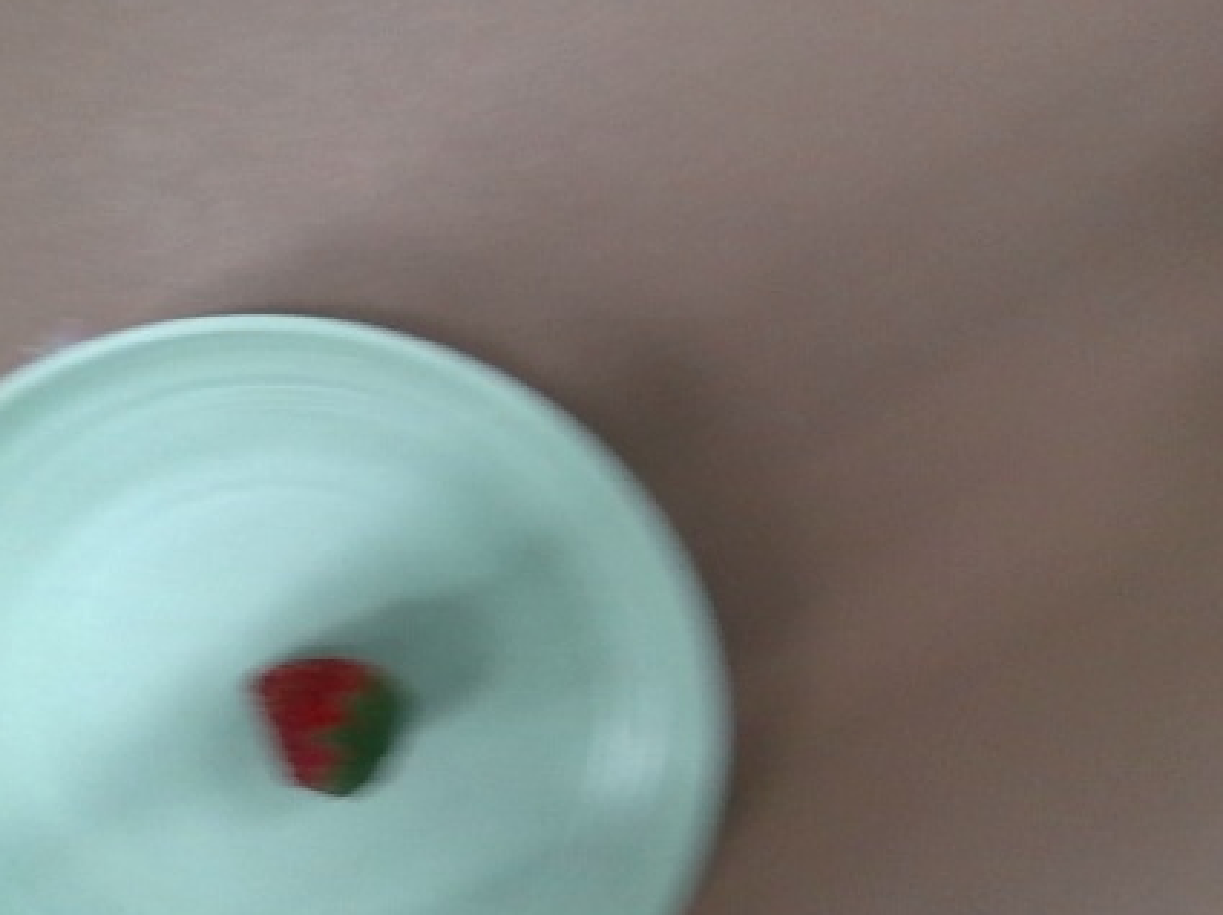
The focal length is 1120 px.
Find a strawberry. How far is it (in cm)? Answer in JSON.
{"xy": [332, 709], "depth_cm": 24.6}
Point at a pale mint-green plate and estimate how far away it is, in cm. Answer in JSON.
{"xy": [179, 507], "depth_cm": 24.8}
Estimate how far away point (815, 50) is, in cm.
23.8
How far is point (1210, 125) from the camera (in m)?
0.250
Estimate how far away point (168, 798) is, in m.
0.267
